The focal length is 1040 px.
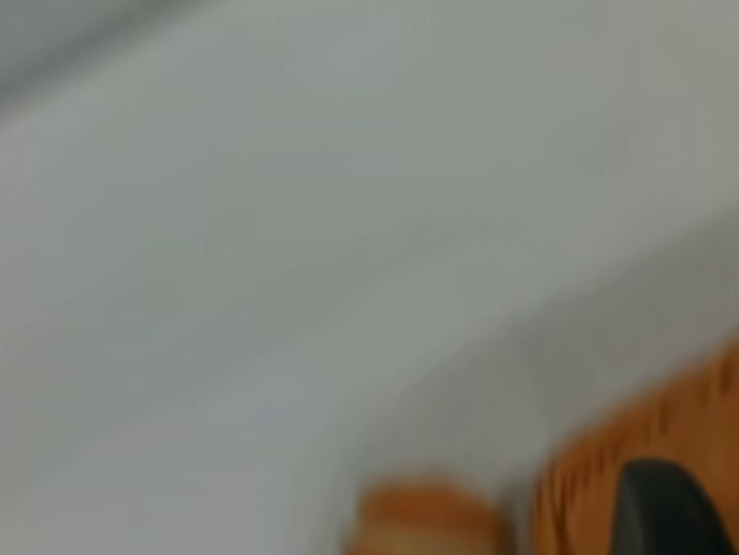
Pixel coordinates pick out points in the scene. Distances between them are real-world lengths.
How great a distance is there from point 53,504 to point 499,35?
267 millimetres

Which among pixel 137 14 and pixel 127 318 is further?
pixel 137 14

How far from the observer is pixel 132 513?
1.274ft

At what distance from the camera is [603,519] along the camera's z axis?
0.293m

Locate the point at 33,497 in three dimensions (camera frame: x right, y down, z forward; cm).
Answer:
(-12.5, 8.2, 39.3)

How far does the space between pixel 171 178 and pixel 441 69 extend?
125mm

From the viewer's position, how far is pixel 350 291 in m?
0.417

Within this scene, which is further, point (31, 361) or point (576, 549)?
point (31, 361)

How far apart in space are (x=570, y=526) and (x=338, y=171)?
0.198m

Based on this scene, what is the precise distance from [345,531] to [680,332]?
0.149 metres

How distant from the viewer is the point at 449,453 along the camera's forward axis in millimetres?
390

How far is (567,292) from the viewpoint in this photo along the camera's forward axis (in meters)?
0.411

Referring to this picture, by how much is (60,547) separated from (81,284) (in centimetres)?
10.4

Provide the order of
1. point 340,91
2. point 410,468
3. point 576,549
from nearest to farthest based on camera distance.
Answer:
point 576,549
point 410,468
point 340,91

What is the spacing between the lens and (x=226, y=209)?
43.5 centimetres

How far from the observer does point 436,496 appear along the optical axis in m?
0.359

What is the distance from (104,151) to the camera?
449 mm

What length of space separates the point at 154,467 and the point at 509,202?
0.175 metres

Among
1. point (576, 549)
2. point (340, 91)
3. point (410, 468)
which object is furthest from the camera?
point (340, 91)

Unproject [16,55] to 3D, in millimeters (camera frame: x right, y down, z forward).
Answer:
(-156, -98, 470)

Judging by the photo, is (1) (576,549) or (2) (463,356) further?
(2) (463,356)

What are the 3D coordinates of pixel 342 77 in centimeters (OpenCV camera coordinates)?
(-1.2, -8.7, 45.6)

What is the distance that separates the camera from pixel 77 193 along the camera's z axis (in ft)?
1.449
